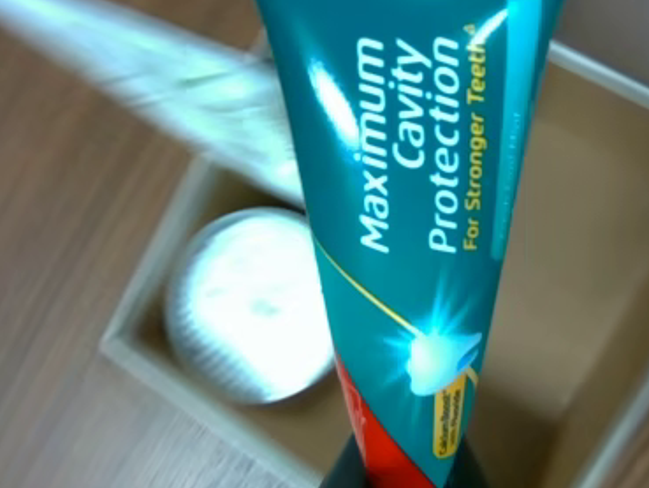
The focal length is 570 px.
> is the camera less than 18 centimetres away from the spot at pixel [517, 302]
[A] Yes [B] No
B
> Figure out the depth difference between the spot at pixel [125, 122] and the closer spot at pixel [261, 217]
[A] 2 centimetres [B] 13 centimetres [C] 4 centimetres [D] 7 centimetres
B
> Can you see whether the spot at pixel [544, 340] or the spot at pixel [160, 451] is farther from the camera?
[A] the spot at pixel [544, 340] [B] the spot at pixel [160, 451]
B
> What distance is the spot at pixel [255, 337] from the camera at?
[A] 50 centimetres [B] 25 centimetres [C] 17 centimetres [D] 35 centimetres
B
